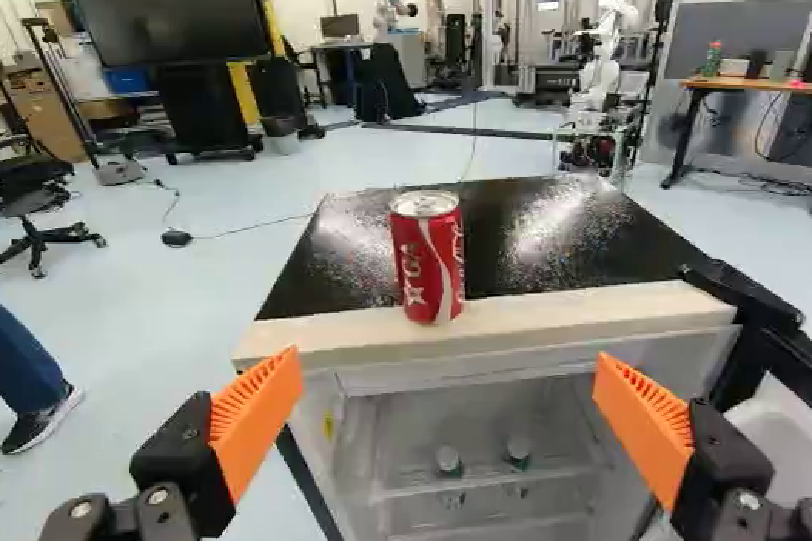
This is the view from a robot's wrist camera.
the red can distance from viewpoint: 267 mm
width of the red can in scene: 52 mm
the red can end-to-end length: 110 mm
